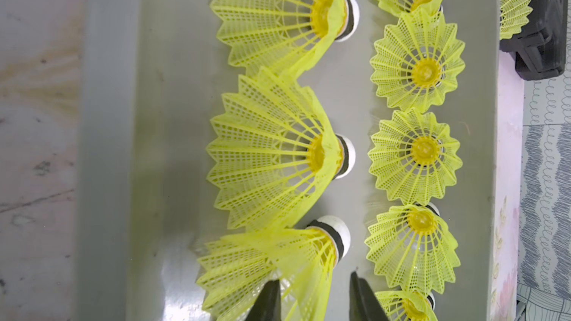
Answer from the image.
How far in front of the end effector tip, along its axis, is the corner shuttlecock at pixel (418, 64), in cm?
15.4 centimetres

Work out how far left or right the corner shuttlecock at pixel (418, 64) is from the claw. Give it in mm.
right by 84 millimetres

